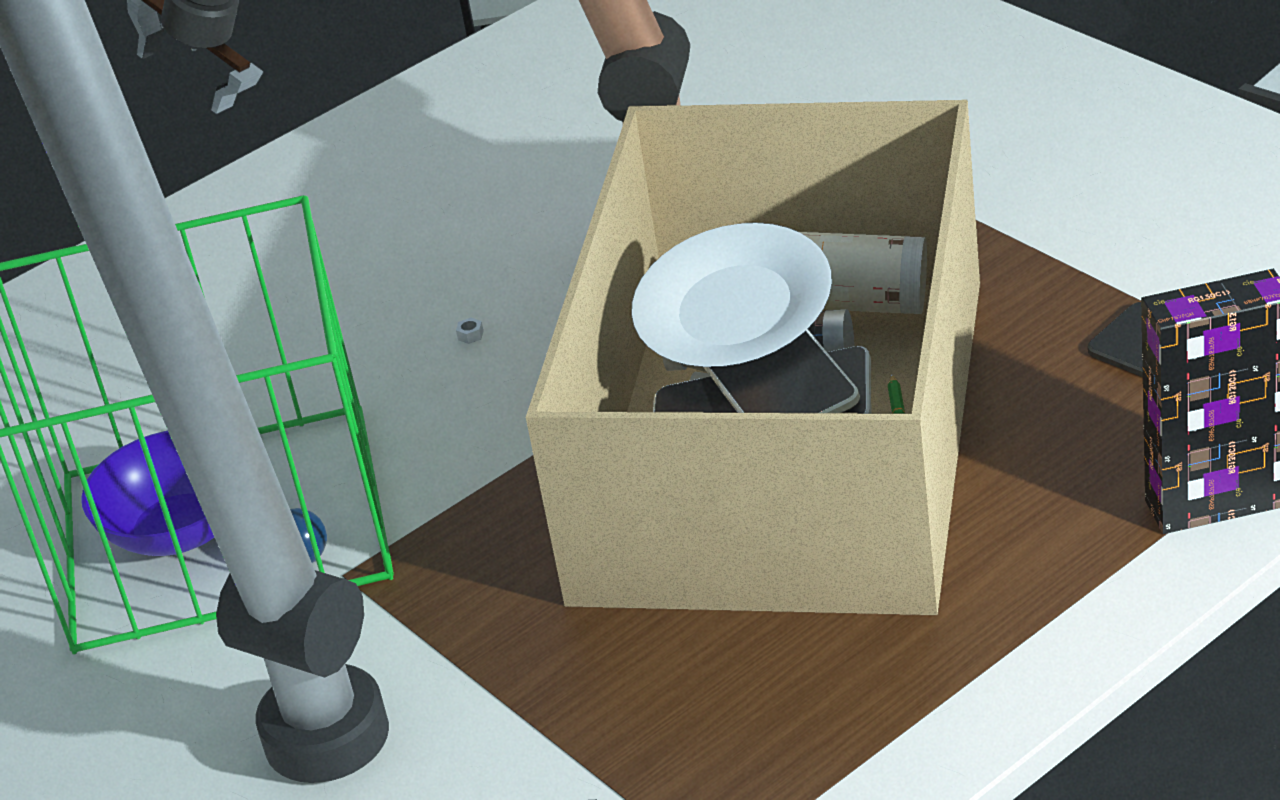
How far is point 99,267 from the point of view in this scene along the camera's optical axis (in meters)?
1.437

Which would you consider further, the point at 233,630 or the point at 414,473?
the point at 414,473

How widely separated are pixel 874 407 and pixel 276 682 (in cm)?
51.3

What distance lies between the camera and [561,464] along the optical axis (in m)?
1.720

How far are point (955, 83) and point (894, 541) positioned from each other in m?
0.684

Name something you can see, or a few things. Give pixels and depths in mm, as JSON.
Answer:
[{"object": "nut", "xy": [469, 330], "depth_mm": 2062}]

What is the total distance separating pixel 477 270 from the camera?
2.145 m

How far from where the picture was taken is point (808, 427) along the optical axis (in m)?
1.662

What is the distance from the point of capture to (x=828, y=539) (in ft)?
5.642

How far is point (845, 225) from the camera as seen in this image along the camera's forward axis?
2015 millimetres

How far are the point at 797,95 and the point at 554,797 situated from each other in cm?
84.4

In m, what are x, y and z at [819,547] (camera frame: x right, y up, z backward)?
(0.120, -0.099, -1.726)

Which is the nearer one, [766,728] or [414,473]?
[766,728]

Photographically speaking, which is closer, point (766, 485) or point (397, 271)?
point (766, 485)

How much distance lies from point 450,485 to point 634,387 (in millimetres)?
166

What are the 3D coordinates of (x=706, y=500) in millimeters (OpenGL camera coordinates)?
(44, -67, -1717)

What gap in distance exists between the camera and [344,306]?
213.0 cm

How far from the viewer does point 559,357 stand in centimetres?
176.1
